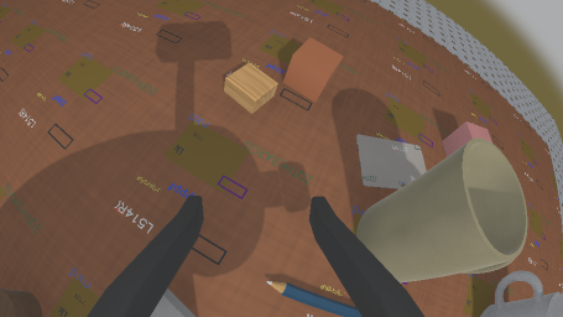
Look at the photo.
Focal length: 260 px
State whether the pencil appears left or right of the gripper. right
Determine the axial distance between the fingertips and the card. 6.9 centimetres
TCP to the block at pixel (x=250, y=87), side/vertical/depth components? left: 0.5 centimetres, up: 7.0 centimetres, forward: 8.0 centimetres
